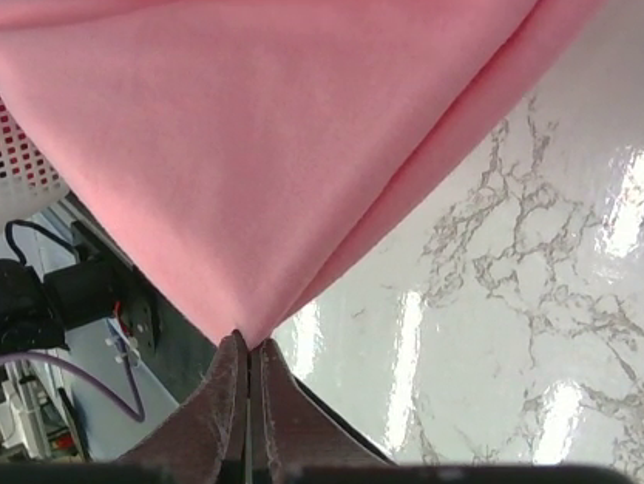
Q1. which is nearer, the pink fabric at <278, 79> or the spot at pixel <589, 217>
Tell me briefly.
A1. the pink fabric at <278, 79>

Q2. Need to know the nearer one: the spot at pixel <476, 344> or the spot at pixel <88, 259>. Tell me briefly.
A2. The spot at pixel <476, 344>, it seems.

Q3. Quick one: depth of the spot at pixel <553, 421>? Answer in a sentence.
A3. I'd say 242 millimeters.

